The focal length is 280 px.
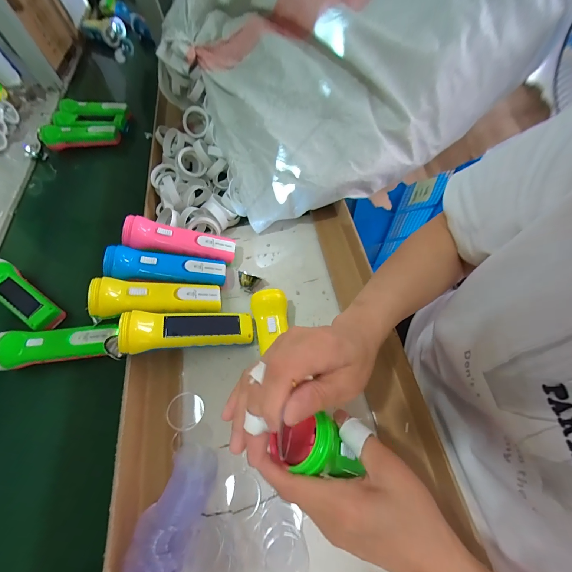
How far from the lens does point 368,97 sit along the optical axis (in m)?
0.43

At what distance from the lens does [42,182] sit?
29.93 inches

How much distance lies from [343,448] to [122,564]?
0.750 feet

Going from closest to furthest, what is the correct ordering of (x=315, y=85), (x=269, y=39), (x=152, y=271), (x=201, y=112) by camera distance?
(x=152, y=271) < (x=315, y=85) < (x=269, y=39) < (x=201, y=112)

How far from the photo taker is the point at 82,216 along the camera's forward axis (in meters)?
0.76

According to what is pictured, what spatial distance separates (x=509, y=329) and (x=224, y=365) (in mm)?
315

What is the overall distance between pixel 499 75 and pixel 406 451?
62.2 centimetres

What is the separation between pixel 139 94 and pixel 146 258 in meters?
1.24

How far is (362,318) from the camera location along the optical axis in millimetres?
247

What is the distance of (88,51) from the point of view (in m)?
1.02

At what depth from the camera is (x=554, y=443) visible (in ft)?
0.64

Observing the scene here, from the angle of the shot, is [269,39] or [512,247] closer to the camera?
[512,247]

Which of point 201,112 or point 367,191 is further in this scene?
point 201,112

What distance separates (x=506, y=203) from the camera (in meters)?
0.24

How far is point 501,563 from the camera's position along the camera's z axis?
10.95 inches

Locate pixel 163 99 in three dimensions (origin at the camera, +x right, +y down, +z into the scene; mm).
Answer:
(-262, -397, 588)

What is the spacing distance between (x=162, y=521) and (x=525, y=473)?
0.33 meters

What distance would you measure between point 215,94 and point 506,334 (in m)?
0.55

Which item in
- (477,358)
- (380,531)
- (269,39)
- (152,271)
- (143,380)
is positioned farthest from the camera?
(269,39)

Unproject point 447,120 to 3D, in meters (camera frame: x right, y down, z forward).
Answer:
(0.276, -0.282, 0.471)

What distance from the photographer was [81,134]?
64.7 cm

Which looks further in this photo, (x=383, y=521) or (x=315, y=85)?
(x=315, y=85)

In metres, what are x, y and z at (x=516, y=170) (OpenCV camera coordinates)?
(0.202, -0.101, 0.242)
